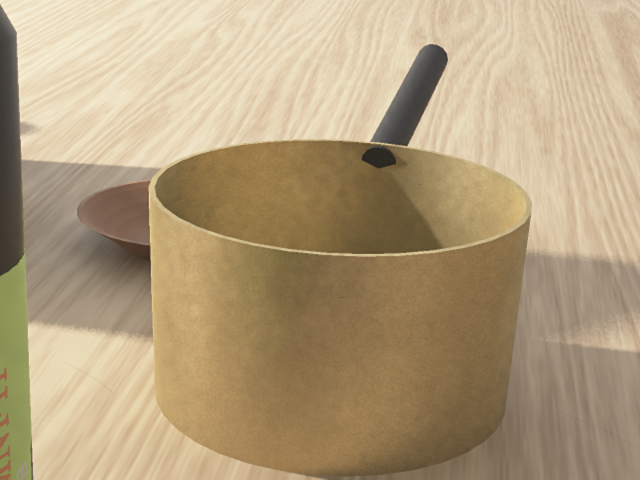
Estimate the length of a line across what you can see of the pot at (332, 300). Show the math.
Physical span ≈ 21.6 cm
Opposite edges: (154, 383), (531, 209)
Span in the image = √((531 − 154)² + (383 − 209)²) = 415 px
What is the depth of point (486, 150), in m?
1.191
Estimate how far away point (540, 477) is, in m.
0.627
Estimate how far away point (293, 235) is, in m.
0.779
